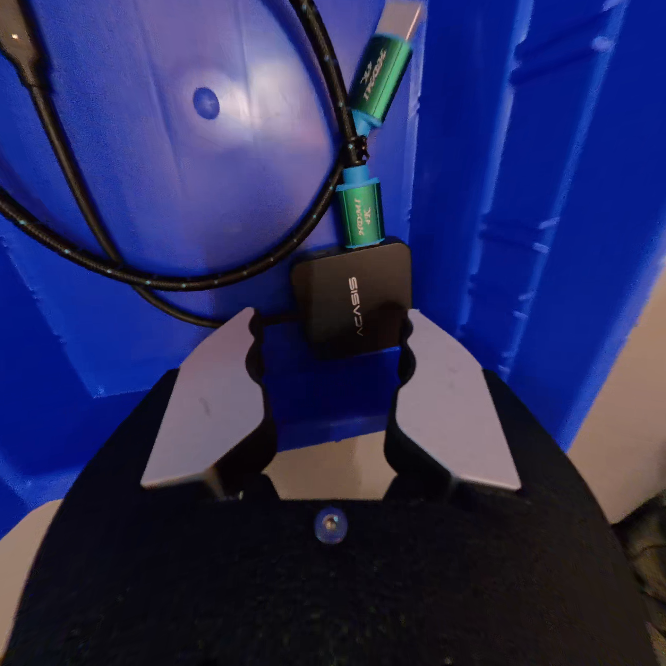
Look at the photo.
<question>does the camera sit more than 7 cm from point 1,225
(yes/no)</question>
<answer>Yes</answer>
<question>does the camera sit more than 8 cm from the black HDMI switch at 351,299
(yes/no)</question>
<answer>Yes</answer>
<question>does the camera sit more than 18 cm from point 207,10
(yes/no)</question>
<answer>No</answer>
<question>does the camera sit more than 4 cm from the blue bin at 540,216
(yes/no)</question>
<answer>Yes</answer>
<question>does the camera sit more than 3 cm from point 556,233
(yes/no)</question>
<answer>Yes</answer>
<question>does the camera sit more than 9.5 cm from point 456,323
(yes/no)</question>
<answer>Yes</answer>
